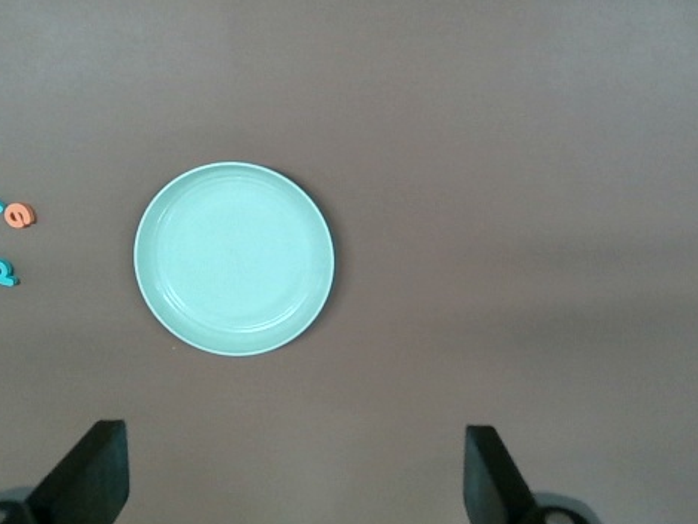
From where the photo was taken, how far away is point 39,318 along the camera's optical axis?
612mm

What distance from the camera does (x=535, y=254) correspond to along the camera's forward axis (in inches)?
23.38

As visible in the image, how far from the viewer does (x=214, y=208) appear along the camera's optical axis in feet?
1.888

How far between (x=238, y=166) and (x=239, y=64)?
10.0cm

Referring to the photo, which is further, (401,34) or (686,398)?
(686,398)

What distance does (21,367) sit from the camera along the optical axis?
62.6 cm

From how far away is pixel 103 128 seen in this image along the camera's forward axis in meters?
0.561

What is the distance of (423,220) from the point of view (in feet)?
1.919

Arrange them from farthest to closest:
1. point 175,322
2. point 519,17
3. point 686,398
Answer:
point 686,398 > point 175,322 > point 519,17

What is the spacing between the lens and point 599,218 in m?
0.584

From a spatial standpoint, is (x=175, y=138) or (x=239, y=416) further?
(x=239, y=416)

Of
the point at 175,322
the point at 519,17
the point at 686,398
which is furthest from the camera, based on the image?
the point at 686,398

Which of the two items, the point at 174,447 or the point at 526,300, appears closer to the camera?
the point at 526,300

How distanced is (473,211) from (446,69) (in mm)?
143

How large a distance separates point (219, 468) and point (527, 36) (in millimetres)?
563

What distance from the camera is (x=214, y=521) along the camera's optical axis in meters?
0.675

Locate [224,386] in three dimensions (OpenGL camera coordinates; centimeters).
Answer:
(-13.5, -13.5, -63.2)

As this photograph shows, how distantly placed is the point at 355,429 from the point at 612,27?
0.488 metres

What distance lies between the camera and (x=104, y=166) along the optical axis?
1.872ft

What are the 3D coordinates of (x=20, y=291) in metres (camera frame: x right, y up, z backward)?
(-0.350, -0.031, -0.604)

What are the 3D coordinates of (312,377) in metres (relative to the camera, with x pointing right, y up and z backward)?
(-0.040, -0.124, -0.629)

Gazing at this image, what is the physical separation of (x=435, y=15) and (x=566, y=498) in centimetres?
54.2

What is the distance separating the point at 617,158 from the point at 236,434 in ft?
1.627
